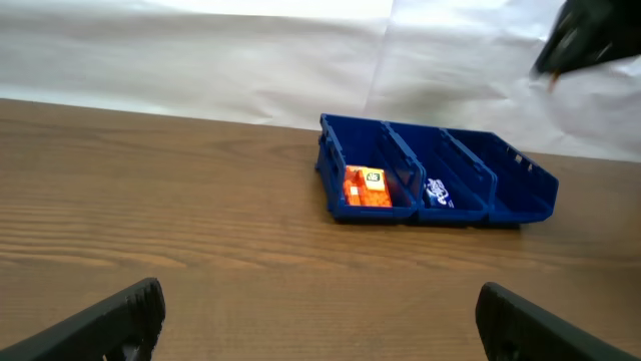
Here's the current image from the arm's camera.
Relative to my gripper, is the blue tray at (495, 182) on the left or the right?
right

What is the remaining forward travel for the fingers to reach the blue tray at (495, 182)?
~30 cm

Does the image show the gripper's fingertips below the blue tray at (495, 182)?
yes

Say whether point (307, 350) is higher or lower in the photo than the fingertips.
lower

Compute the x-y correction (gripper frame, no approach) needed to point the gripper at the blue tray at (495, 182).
right: 20 cm, then down: 10 cm

